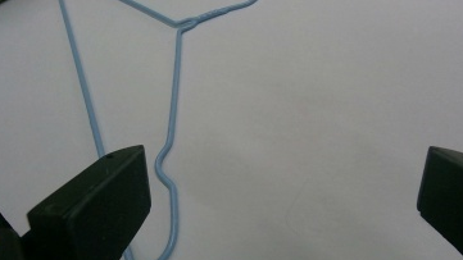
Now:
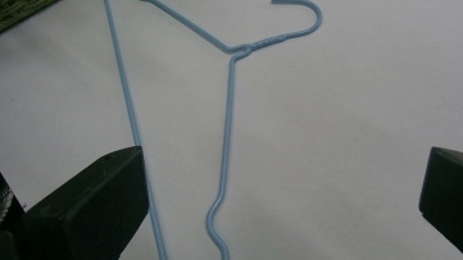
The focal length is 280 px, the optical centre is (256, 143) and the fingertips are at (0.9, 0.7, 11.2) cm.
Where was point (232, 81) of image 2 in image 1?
[179, 51]
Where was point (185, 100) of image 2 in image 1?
[135, 70]
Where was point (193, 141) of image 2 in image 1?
[142, 102]
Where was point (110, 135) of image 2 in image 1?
[64, 104]
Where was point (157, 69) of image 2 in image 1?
[108, 47]
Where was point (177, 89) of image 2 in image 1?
[128, 61]
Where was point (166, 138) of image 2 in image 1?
[117, 102]
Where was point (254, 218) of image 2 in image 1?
[200, 158]
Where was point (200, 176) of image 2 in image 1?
[149, 129]
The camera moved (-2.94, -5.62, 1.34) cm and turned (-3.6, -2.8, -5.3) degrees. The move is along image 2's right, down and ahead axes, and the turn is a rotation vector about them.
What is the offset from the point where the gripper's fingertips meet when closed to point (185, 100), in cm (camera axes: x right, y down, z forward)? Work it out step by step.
Same point in image 1: (135, 70)
Lens distortion: small
With the camera's turn undone = (135, 70) rotated by (3.6, 2.8, 5.3) degrees = (157, 42)
Shift in y = 42 - 100 = -58 px
Pixels from centre = 42 - 143 = -101 px
Depth = (focal length * move down - pixels from centre * move ahead) / shift = (280 * (-5.62) - (-101) * 1.34) / (-58) = (-1573.6 - (-135.34)) / (-58) = -1438.26 / (-58) = 24.8 cm
Right of the camera = (x - centre x) * depth / focal length = (185 - 256) * 24.8 / 280 = -6.3 cm
Down from the camera = (y - centre y) * depth / focal length = (100 - 143) * 24.8 / 280 = -3.8 cm
From the fingertips = (right, down, depth) - fingertips = (-6.3, -3.8, 24.8) - (0.9, 0.7, 11.2) = (-7.2, -4.5, 13.6) cm
Between the fingers? no
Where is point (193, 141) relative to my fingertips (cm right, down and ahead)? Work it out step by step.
Same point in image 1: (142, 102)
Lens distortion: small
With the camera's turn undone = (142, 102) rotated by (3.6, 2.8, 5.3) degrees = (161, 75)
Shift in y = 75 - 141 = -66 px
Pixels from centre = 75 - 143 = -68 px
Depth = (focal length * move down - pixels from centre * move ahead) / shift = (280 * (-5.62) - (-68) * 1.34) / (-66) = (-1573.6 - (-91.12)) / (-66) = -1482.48 / (-66) = 22.5 cm
Right of the camera = (x - centre x) * depth / focal length = (193 - 256) * 22.5 / 280 = -5.1 cm
Down from the camera = (y - centre y) * depth / focal length = (141 - 143) * 22.5 / 280 = -0.2 cm
From the fingertips = (right, down, depth) - fingertips = (-5.1, -0.2, 22.5) - (0.9, 0.7, 11.2) = (-6.0, -0.9, 11.3) cm
Between the fingers? no
